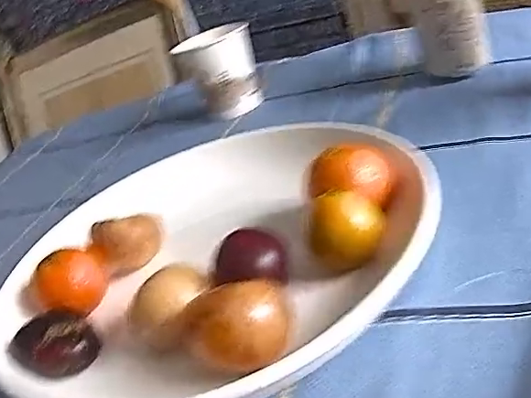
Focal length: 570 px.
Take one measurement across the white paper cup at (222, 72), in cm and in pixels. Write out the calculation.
Actual size: about 7.1 cm
Opposite edges: (185, 80), (255, 66)
Size in pixels = sqrt((255 - 185)^2 + (80 - 66)^2) = 71 px
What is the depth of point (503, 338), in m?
0.21
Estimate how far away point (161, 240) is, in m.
0.34
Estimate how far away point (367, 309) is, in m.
0.20
